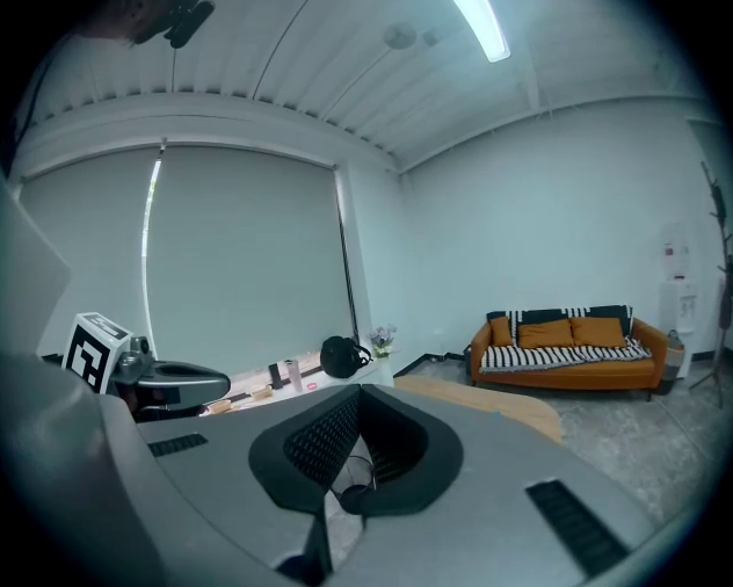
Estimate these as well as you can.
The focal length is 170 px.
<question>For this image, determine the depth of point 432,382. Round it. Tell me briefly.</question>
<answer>From the lens, point 432,382 is about 40 inches away.</answer>
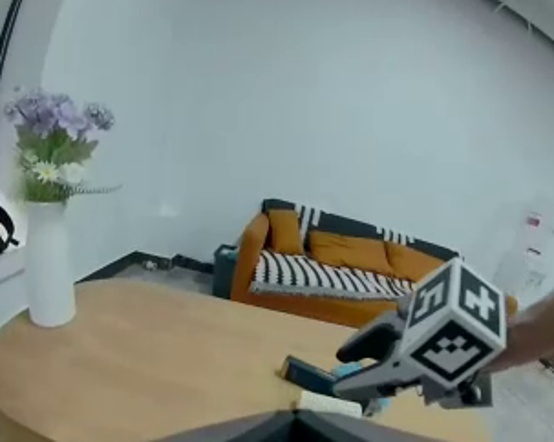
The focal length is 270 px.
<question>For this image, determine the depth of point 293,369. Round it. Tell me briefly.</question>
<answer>From the lens, point 293,369 is about 18 inches away.</answer>
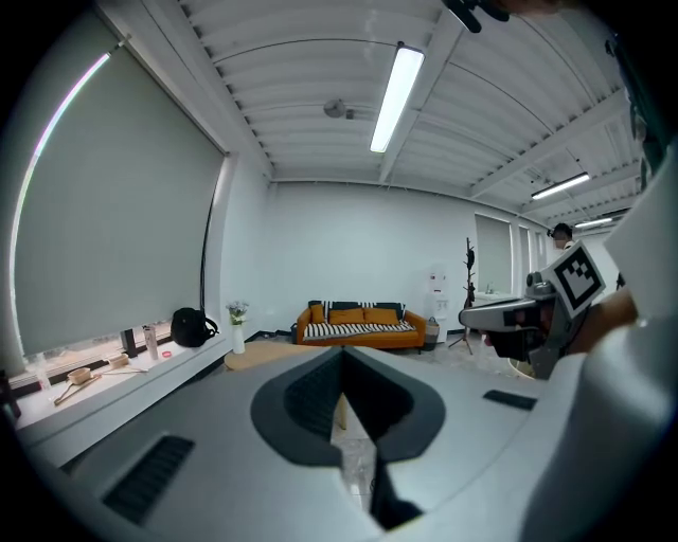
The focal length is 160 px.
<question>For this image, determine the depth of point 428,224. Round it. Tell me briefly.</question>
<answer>From the lens, point 428,224 is about 104 inches away.</answer>
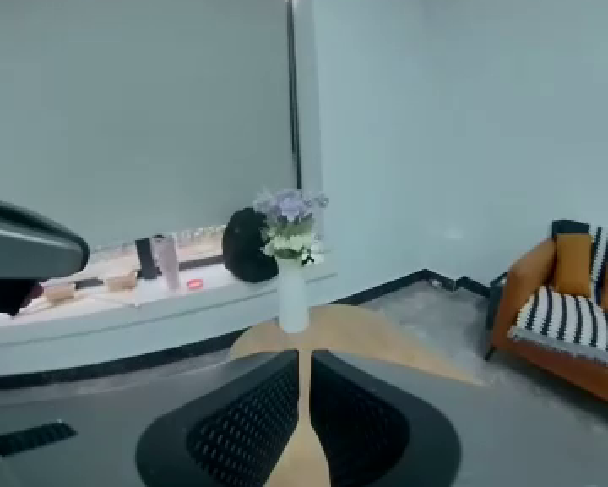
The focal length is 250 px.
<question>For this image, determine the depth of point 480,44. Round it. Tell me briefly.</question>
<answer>From the lens, point 480,44 is about 46 inches away.</answer>
